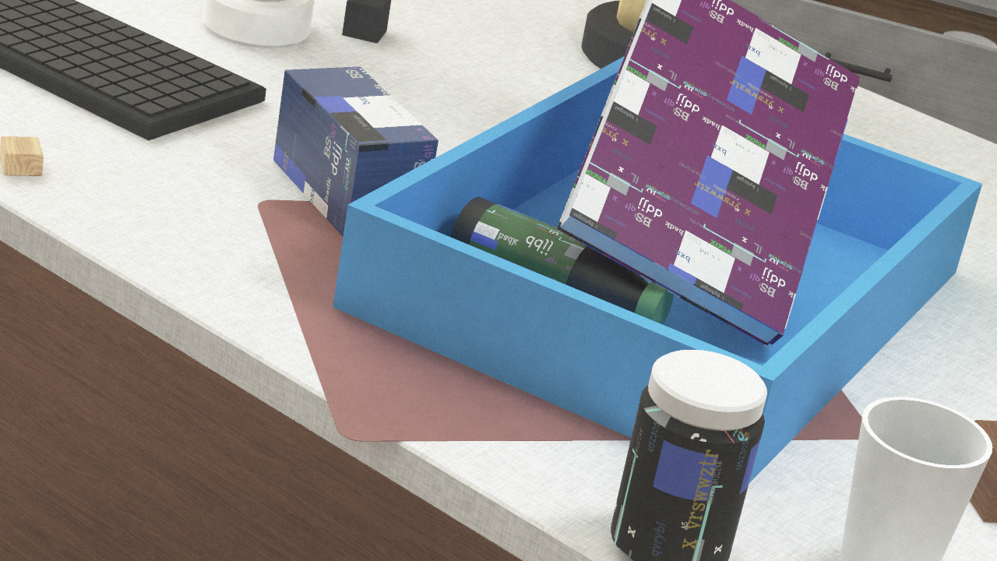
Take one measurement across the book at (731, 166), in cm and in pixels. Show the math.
Real size ≈ 17.0 cm
Edge pixels: (601, 115), (822, 202)
Size in the image = √((822 − 601)² + (202 − 115)²) = 238 px
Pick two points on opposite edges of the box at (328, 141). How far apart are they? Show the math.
Real size ≈ 9.5 cm
Edge pixels: (290, 177), (385, 90)
Size in the image = √((385 − 290)² + (177 − 90)²) = 129 px
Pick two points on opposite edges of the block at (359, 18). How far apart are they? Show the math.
Real size ≈ 3.8 cm
Edge pixels: (344, 16), (387, 22)
Size in the image = √((387 − 344)² + (22 − 16)²) = 43 px
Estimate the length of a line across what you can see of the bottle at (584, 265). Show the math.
Real size ≈ 15.6 cm
Edge pixels: (460, 214), (671, 301)
Size in the image = √((671 − 460)² + (301 − 214)²) = 228 px
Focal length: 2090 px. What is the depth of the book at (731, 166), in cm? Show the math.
Depth = focal length × real size / size in the image = 2090 × 17.0 / 238 = 149.3 cm
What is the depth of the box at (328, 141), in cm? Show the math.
Depth = focal length × real size / size in the image = 2090 × 9.5 / 129 = 153.9 cm
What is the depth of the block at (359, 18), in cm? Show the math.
Depth = focal length × real size / size in the image = 2090 × 3.8 / 43 = 184.7 cm
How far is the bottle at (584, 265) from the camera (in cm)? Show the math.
Depth = focal length × real size / size in the image = 2090 × 15.6 / 228 = 143.0 cm
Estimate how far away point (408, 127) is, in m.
1.46
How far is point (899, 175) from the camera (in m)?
1.56
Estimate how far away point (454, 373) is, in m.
1.32
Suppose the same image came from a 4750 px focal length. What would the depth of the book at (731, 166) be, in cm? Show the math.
Depth = focal length × real size / size in the image = 4750 × 17.0 / 238 = 339.3 cm
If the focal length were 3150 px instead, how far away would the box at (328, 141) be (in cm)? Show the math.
Depth = focal length × real size / size in the image = 3150 × 9.5 / 129 = 232.0 cm
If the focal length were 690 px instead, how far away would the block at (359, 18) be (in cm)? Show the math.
Depth = focal length × real size / size in the image = 690 × 3.8 / 43 = 61.0 cm
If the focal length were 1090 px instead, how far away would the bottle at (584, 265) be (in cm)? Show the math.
Depth = focal length × real size / size in the image = 1090 × 15.6 / 228 = 74.6 cm
